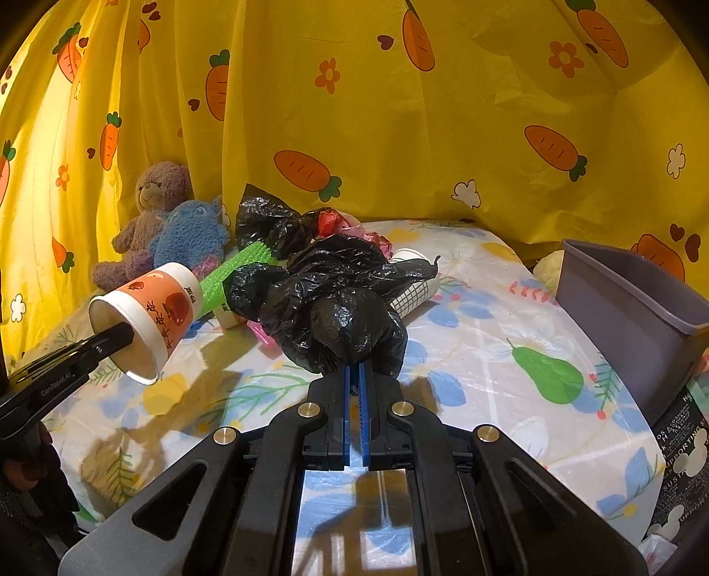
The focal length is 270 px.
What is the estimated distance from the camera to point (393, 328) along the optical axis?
4.82 inches

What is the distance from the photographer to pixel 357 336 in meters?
0.11

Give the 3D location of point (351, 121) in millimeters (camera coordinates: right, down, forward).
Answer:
(-1, -330, 463)

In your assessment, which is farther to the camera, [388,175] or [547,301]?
[388,175]

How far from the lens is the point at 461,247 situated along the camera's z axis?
427 millimetres

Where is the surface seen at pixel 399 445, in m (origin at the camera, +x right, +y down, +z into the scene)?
(0.013, 0.043, 0.066)

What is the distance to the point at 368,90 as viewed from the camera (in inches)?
15.69

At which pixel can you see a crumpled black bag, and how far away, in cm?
(337, 328), 10.8 cm

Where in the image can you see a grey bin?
[634, 306]

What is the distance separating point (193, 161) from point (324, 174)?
0.33 m

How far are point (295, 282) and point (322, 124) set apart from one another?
512 millimetres

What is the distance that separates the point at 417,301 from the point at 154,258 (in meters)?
0.55

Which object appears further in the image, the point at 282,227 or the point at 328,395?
the point at 282,227

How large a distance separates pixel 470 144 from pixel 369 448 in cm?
52.4

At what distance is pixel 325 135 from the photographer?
0.51 m

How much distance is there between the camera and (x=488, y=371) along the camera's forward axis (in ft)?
0.72

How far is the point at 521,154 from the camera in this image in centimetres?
44.3

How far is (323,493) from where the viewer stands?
143 mm

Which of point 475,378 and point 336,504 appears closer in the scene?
point 336,504
